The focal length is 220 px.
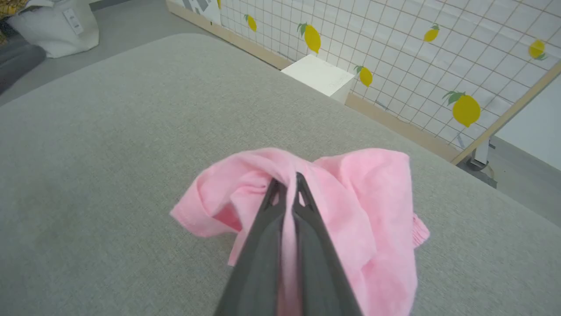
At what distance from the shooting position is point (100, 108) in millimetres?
318

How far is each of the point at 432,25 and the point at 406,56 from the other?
0.10m

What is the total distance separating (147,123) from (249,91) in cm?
16.2

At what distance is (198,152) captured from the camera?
277mm

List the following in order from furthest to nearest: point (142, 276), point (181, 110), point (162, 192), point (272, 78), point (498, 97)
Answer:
point (498, 97) → point (272, 78) → point (181, 110) → point (162, 192) → point (142, 276)

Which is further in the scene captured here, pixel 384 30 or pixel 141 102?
pixel 384 30

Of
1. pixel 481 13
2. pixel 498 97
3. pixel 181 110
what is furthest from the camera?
pixel 498 97

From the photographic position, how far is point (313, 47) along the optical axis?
0.87 metres

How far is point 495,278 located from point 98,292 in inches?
14.95

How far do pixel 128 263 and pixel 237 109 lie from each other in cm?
23.2

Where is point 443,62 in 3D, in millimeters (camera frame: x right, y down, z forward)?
(467, -277, 612)

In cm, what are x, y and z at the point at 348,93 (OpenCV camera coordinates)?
(27.5, -26.3, 88.1)

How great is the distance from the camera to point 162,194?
23.9 cm

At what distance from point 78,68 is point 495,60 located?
1.64 m

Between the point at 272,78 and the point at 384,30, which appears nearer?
the point at 272,78

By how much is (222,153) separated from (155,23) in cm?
148.7

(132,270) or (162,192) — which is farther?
(162,192)

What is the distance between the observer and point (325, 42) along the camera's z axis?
821 millimetres

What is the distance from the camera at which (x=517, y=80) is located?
1.723ft

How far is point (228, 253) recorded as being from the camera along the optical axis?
207mm

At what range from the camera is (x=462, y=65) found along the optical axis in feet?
1.93

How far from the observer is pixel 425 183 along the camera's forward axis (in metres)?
0.28

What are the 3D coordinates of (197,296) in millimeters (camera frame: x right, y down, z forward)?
(-73, 120, 186)
